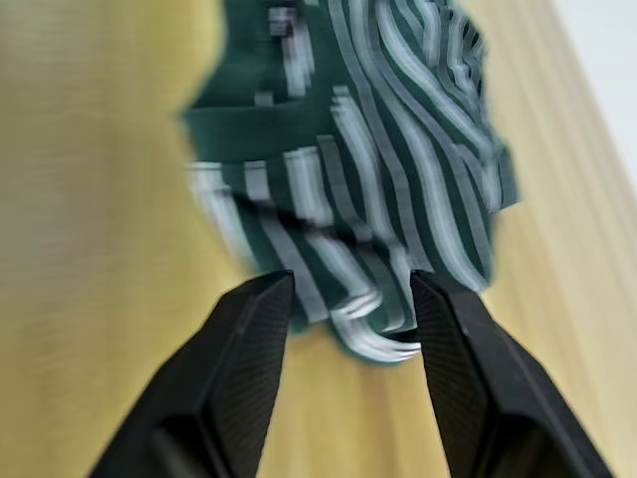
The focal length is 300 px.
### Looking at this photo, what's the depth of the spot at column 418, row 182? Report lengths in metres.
Its depth is about 0.19m.

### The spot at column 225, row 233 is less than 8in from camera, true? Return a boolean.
True

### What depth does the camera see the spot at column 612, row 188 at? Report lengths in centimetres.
About 49cm from the camera.

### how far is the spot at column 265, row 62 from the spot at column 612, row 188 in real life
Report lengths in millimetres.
Approximately 602mm.

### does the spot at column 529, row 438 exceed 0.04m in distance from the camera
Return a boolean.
True

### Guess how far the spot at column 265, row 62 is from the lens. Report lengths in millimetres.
About 163mm from the camera.

